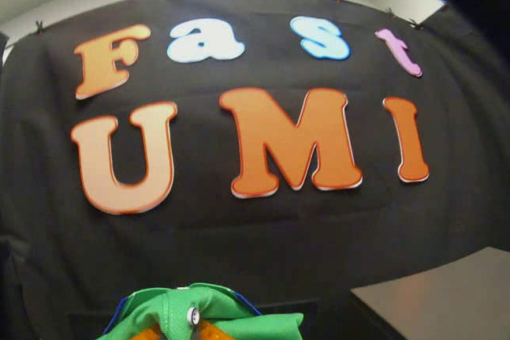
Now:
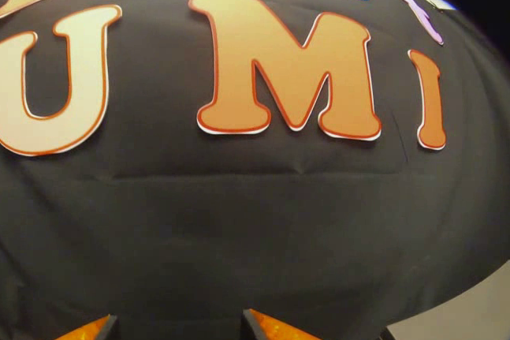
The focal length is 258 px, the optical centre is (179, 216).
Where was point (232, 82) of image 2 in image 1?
[251, 160]
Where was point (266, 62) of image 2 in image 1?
[272, 143]
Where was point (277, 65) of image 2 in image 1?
[279, 143]
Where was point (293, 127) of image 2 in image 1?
[294, 187]
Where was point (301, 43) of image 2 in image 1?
[295, 123]
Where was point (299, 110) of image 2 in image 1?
[297, 174]
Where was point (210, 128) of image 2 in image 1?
[239, 193]
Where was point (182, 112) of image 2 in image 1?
[221, 182]
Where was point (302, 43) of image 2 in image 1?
[295, 123]
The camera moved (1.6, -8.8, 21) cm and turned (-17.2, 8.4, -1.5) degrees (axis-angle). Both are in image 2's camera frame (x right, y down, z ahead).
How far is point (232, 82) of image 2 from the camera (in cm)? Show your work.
Match in image 1: (251, 160)
Lens distortion: too large to triangulate
Depth: about 36.6 cm
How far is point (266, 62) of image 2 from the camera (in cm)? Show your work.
Match in image 1: (272, 143)
Lens distortion: too large to triangulate
Depth: about 34.6 cm
